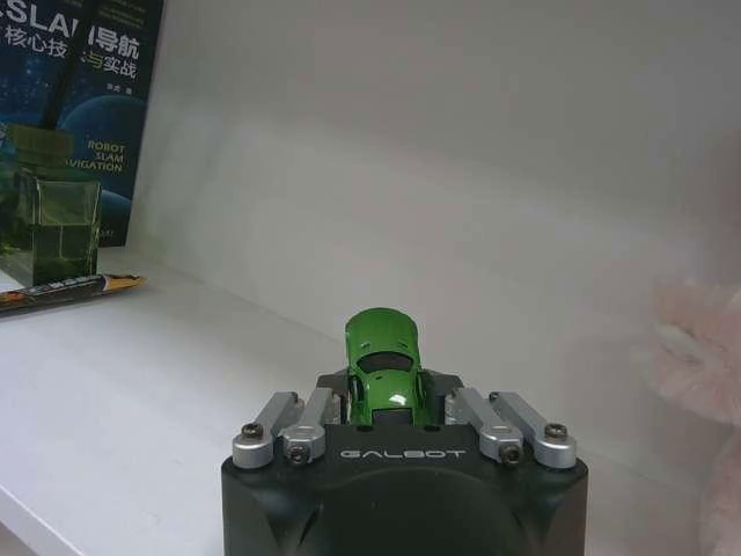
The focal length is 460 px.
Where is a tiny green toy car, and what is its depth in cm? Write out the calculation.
Pixel: (384, 371)
Edges: (348, 369), (420, 365)
Size in pixels = √((420 - 348)² + (369 - 365)²) = 72 px
Physical size ≈ 3.4 cm
Distance = focal length · physical size / size in pixels = 460 · 3.4 / 72 = 21.7 cm
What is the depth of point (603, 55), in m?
0.31
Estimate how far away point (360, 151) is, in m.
0.40
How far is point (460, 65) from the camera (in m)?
0.35
